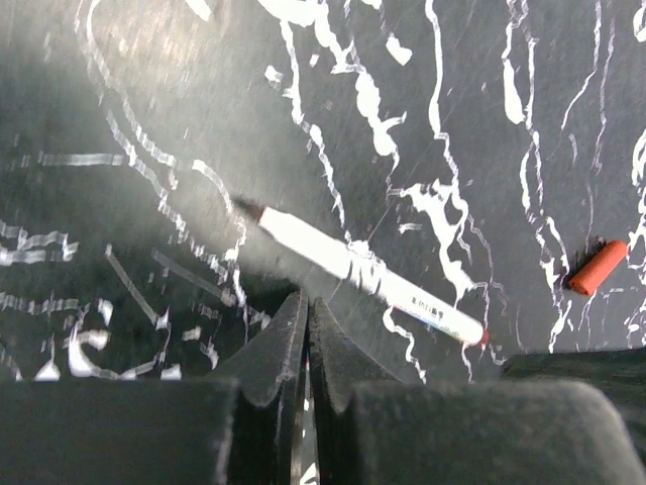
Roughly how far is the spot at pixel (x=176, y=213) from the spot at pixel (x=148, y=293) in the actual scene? 0.024 metres.
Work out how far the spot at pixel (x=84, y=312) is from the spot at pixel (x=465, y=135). 0.147 metres.
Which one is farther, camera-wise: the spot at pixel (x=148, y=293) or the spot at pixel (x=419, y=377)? The spot at pixel (x=419, y=377).
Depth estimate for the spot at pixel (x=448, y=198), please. 0.177 metres.
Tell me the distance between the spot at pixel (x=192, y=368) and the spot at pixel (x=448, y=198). 0.116 metres.
